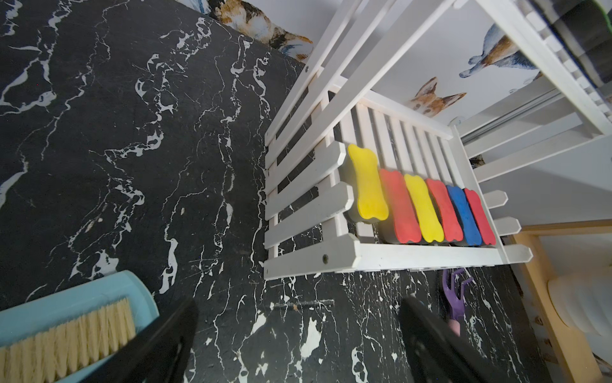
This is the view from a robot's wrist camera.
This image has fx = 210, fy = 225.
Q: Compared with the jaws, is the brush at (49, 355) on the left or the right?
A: Left.
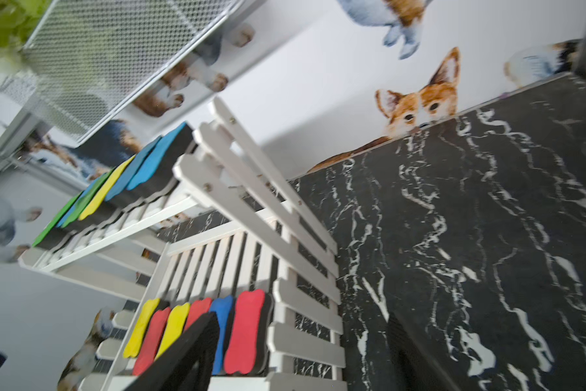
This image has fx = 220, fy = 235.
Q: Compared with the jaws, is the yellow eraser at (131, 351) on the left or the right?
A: Left.
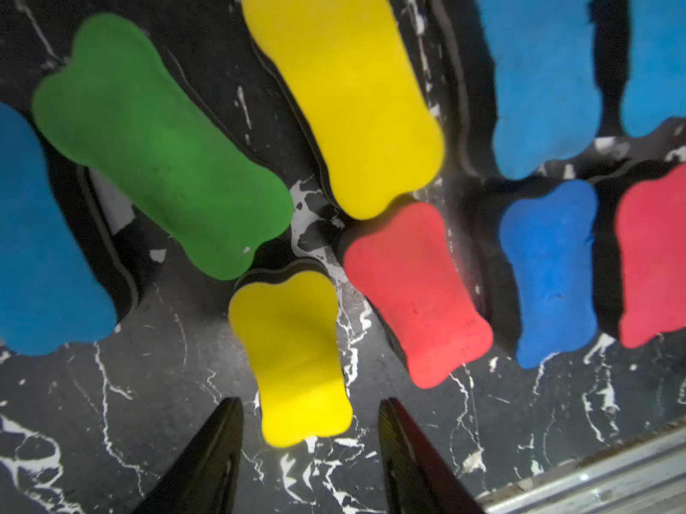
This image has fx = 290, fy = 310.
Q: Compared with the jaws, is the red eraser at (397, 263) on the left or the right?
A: Right.
